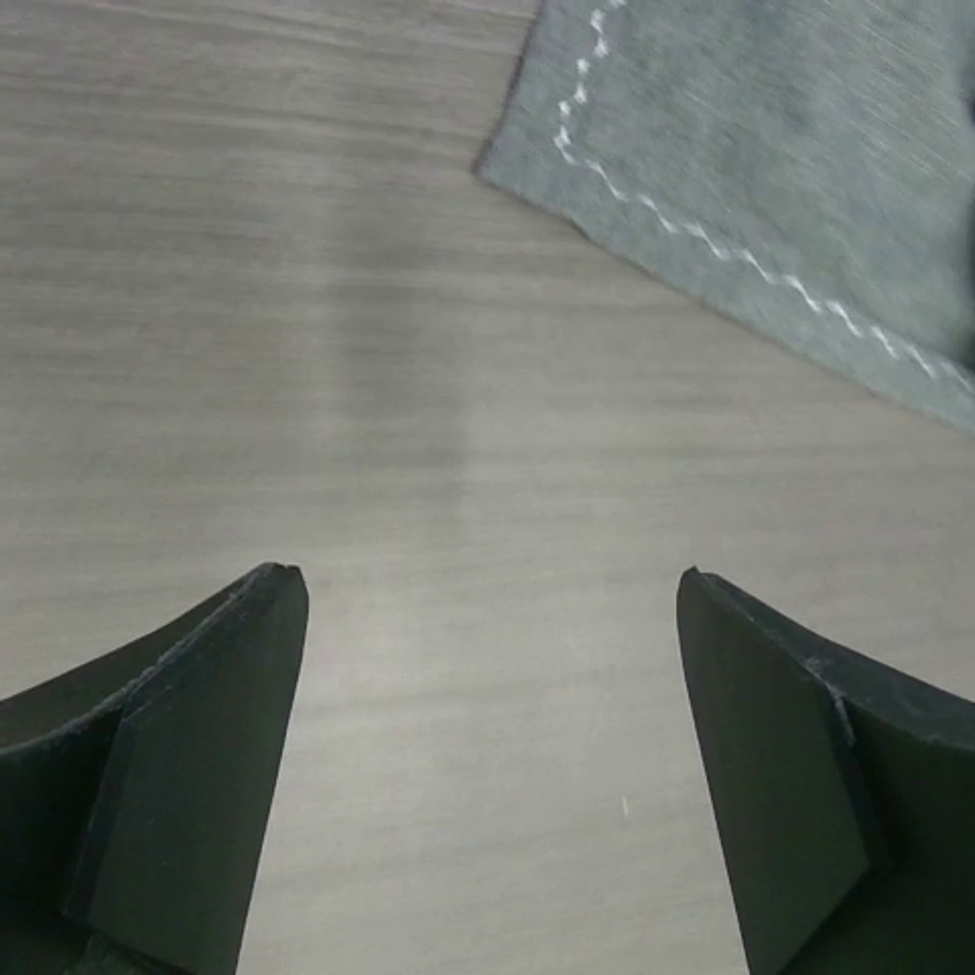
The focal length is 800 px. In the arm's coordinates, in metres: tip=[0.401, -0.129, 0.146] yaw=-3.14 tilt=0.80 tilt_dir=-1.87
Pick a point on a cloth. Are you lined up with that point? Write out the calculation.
Cloth: pixel (904, 187)
Spot straight below the gripper: (381, 501)
Error right in the image ~ 0.202 m
Error up in the image ~ 0.117 m
Image right, in the arm's axes = (cos(yaw), sin(yaw)) = (cos(-3.14), sin(-3.14)) = (-1.000, -0.002)
Image up, in the arm's axes = (-sin(yaw), cos(yaw)) = (0.002, -1.000)
Move = error right * image right + error up * image up = 0.202 * (-1.000, -0.002) + 0.117 * (0.002, -1.000) = (-0.202, -0.117) m
Goal = tip + move = (0.401, -0.129) + (-0.202, -0.117) = (0.199, -0.246) m
Length of the move = sqrt((-0.202)**2 + (-0.117)**2) = 0.233 m
Lined up (within 0.02 m)? 0.233 >= 0.02, so no
